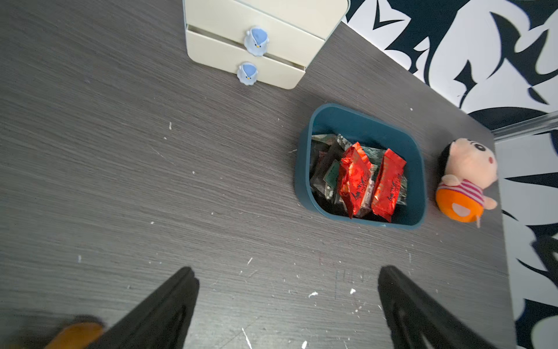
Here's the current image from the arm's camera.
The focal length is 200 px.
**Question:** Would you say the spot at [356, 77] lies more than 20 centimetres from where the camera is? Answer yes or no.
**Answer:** Yes

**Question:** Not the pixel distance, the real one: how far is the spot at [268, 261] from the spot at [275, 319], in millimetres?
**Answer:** 73 millimetres

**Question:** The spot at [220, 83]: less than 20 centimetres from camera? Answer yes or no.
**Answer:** No

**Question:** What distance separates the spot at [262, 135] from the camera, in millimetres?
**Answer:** 320 millimetres

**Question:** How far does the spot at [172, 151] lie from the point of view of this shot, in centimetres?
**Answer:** 26 centimetres

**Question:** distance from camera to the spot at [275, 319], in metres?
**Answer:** 0.27 metres

